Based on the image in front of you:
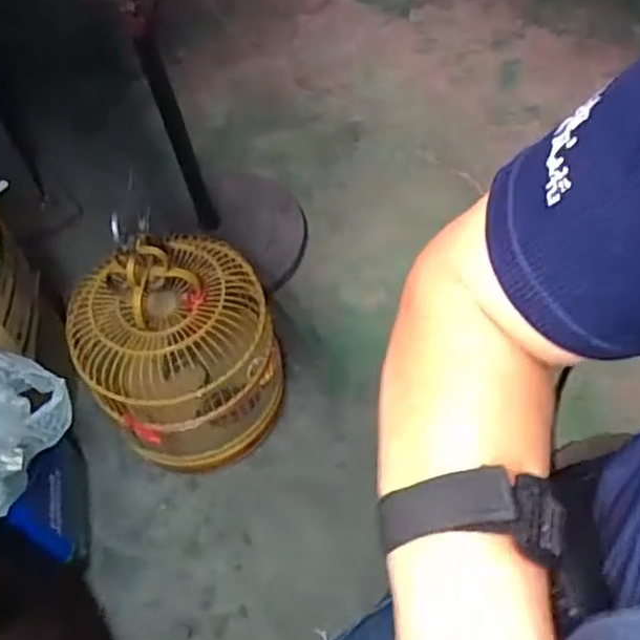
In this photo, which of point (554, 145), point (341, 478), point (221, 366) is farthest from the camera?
point (341, 478)

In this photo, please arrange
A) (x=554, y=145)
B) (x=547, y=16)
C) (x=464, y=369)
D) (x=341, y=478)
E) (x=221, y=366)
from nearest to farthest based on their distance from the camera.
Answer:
(x=554, y=145) < (x=464, y=369) < (x=221, y=366) < (x=341, y=478) < (x=547, y=16)

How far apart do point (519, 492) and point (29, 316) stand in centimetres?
109.1

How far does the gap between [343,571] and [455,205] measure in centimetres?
102.4

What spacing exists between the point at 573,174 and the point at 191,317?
35.25 inches

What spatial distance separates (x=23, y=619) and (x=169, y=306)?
571 millimetres

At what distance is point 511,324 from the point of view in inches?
11.78

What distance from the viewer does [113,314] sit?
1089 mm

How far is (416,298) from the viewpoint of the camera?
0.32 meters

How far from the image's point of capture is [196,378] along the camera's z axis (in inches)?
42.73

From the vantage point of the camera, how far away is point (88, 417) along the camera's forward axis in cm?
140.9

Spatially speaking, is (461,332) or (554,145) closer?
(554,145)

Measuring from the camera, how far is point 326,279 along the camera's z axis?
1572 millimetres

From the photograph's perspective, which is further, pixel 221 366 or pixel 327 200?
pixel 327 200

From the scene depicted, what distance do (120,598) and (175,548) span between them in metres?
0.13

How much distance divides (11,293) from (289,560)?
654mm

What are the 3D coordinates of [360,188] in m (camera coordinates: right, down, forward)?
(0.104, -0.338, 1.756)

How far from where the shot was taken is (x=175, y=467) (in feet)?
4.11

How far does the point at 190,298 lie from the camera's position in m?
1.10

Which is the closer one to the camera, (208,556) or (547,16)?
(208,556)

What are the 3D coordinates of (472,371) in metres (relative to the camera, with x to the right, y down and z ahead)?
(0.067, 0.023, 0.302)

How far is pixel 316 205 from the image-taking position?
170.1 centimetres

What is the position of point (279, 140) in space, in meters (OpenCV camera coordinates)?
(-0.108, -0.481, 1.826)
